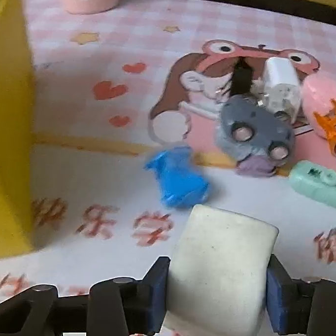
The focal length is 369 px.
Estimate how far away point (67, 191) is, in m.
0.26
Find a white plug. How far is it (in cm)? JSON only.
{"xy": [281, 86], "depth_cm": 31.3}
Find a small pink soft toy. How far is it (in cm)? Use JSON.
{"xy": [323, 91], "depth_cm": 29.9}
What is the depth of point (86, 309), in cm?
8.9
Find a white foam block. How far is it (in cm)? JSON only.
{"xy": [219, 279], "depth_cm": 13.4}
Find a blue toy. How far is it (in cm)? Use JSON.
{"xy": [177, 180], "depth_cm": 24.7}
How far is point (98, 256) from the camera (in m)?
0.22
